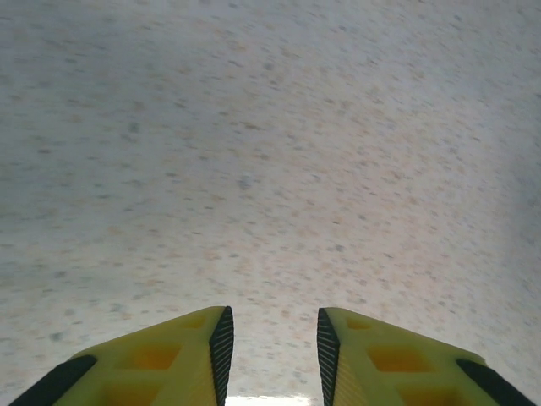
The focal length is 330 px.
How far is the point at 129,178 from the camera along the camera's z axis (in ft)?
0.541

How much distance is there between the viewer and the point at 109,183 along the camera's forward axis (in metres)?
0.162

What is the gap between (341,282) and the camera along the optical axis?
20.7 centimetres

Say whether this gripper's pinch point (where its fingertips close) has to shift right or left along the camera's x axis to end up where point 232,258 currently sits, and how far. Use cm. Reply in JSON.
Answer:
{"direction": "left", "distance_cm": 2.2}

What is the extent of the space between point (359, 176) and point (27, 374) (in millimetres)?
204

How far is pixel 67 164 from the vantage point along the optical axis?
15.5 cm

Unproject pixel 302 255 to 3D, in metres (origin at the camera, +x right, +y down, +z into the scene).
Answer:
(0.019, 0.031, 0.198)

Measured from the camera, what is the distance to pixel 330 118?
20.9cm

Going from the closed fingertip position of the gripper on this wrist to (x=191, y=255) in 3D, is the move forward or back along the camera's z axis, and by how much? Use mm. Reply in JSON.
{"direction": "forward", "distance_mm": 81}

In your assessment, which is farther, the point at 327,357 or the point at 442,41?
the point at 442,41

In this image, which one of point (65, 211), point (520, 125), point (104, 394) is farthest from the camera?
point (520, 125)

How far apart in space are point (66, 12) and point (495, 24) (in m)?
0.313

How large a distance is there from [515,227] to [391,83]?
16.2cm

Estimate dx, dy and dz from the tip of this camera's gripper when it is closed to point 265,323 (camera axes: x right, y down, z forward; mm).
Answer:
(-4, 35, 94)

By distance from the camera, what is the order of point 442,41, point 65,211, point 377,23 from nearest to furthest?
point 65,211 < point 377,23 < point 442,41

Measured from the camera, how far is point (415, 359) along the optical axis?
6.5cm

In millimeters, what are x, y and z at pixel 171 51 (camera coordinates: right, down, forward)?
(-53, -81, 175)

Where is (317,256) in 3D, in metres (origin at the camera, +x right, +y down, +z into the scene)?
(0.029, 0.033, 0.201)

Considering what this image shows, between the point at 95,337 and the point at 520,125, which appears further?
the point at 520,125

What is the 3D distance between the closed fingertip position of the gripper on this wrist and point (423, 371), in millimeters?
43

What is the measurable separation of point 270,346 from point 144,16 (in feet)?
0.632

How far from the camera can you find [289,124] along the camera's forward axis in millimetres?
198

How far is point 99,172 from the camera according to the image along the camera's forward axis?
0.160m

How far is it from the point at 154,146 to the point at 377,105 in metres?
0.148

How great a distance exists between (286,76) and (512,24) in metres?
0.226

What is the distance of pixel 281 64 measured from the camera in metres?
0.198

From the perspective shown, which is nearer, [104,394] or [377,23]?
[104,394]
